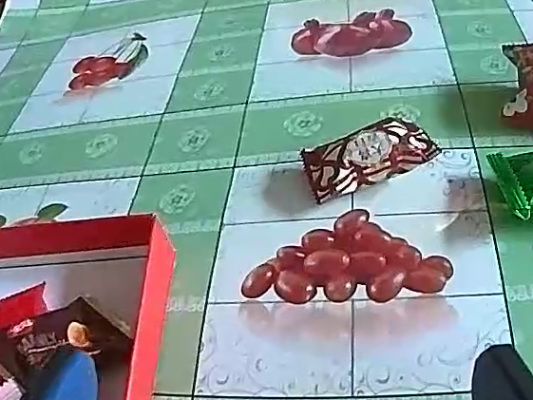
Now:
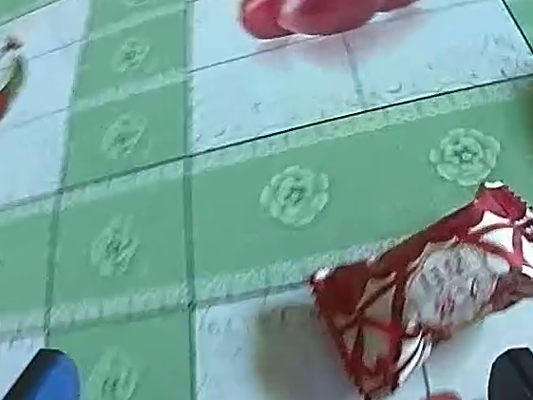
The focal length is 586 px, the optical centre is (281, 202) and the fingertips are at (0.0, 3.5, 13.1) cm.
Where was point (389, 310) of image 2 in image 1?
[336, 156]
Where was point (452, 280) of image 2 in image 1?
[369, 143]
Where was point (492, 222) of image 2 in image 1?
[396, 125]
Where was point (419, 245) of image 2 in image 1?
[357, 132]
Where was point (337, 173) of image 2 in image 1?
[328, 116]
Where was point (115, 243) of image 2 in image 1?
[194, 138]
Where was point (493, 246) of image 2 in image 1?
[392, 132]
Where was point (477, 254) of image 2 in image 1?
[384, 134]
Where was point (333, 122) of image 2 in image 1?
[331, 95]
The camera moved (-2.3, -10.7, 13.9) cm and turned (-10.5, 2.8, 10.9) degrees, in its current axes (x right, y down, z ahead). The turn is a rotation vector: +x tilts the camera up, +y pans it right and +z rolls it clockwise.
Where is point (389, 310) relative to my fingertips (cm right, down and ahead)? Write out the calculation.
Same point in image 1: (336, 156)
Lens distortion: small
With the camera's turn undone = (336, 156) rotated by (10.5, -2.8, -10.9) degrees = (288, 39)
Disparity in y = 39 − 310 = -271 px
Pixels from centre = 39 − 202 = -163 px
Depth = (focal length × move down − pixels from centre × move ahead) / disparity = (586 × (-10.7) − (-163) × 13.9) / (-271) = (-6270.2 − (-2265.7)) / (-271) = -4004.5 / (-271) = 14.8 cm
Right of the camera = (x − centre x) × depth / focal length = (389 − 281) × 14.8 / 586 = 2.7 cm
Down from the camera = (y − centre y) × depth / focal length = (310 − 202) × 14.8 / 586 = 2.7 cm
Offset = (right, down, depth) − fingertips = (2.7, 2.7, 14.8) − (0.0, 3.5, 13.1) = (2.7, -0.8, 1.7) cm
Would closing now pinch that exact spot? no
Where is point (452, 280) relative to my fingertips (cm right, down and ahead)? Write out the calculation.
Same point in image 1: (369, 143)
Lens distortion: small
With the camera's turn undone = (369, 143) rotated by (10.5, -2.8, -10.9) degrees = (319, 19)
Disparity in y = 19 − 280 = -261 px
Pixels from centre = 19 − 202 = -183 px
Depth = (focal length × move down − pixels from centre × move ahead) / disparity = (586 × (-10.7) − (-183) × 13.9) / (-261) = (-6270.2 − (-2543.7)) / (-261) = -3726.5 / (-261) = 14.3 cm
Right of the camera ≈ 4.3 cm
Down from the camera ≈ 2.0 cm
Offset = (right, down, depth) − fingertips = (4.3, 2.0, 14.3) − (0.0, 3.5, 13.1) = (4.3, -1.5, 1.2) cm
Would closing now pinch that exact spot? no
